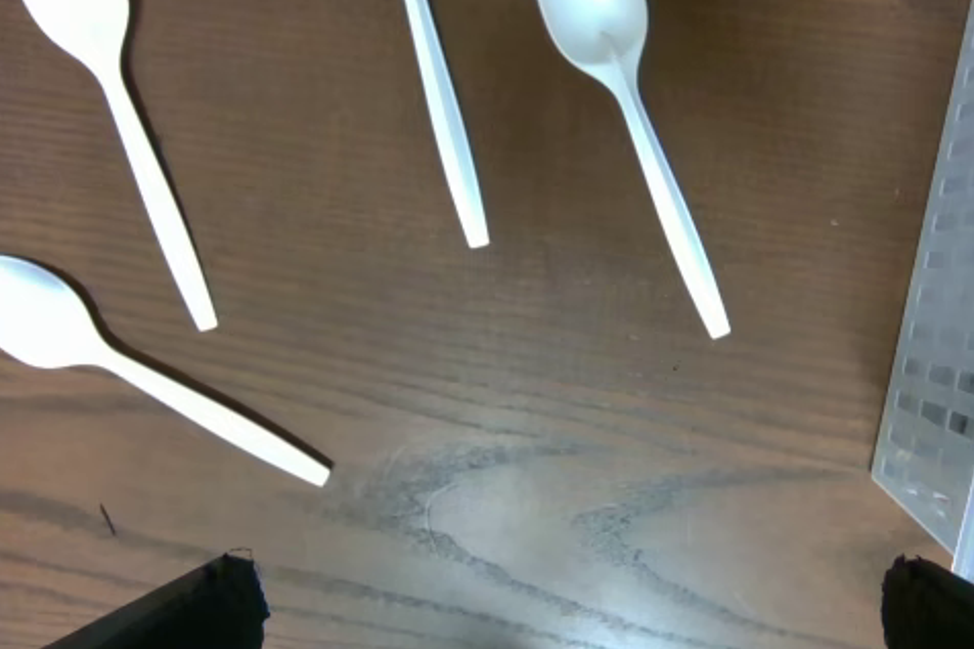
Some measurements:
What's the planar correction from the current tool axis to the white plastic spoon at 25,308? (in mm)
Left by 216 mm, then down by 25 mm.
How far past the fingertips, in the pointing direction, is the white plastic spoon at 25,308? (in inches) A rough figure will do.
7 in.
